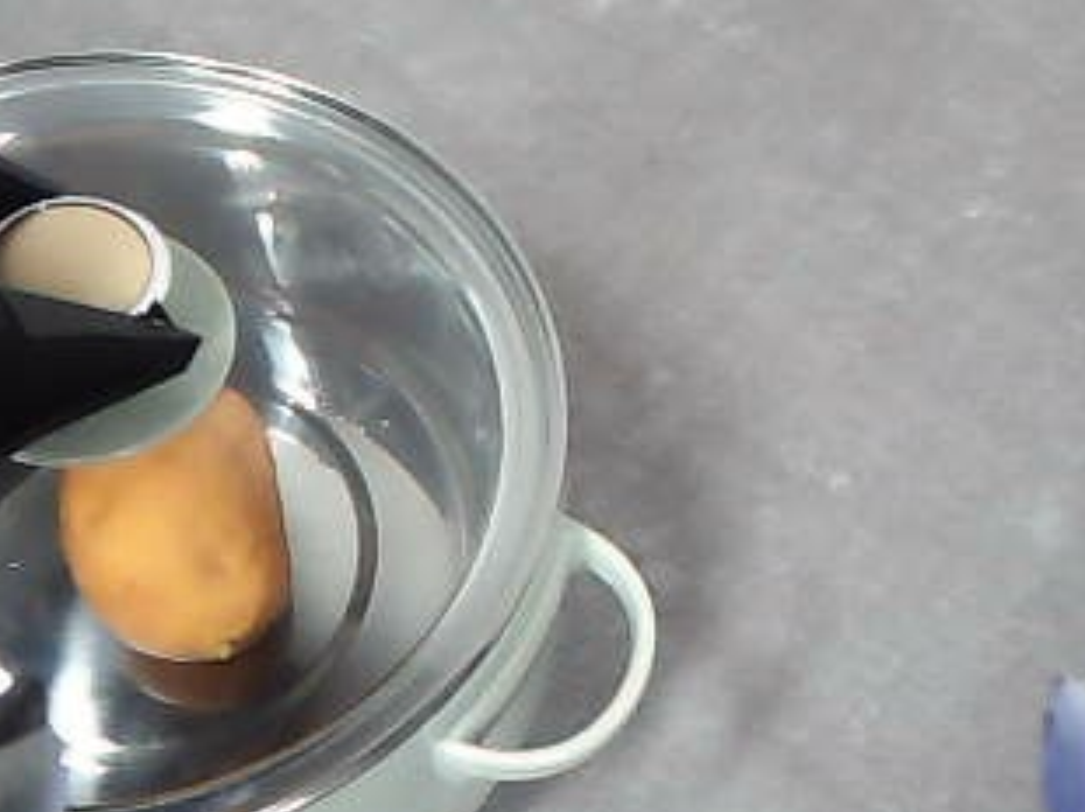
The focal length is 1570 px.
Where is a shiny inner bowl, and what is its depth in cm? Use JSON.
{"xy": [393, 355], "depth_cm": 47.5}
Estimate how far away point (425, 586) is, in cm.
47.4
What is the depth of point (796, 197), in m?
0.624
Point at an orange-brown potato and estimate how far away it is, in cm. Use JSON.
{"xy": [173, 537], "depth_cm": 42.1}
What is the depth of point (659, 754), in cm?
50.7
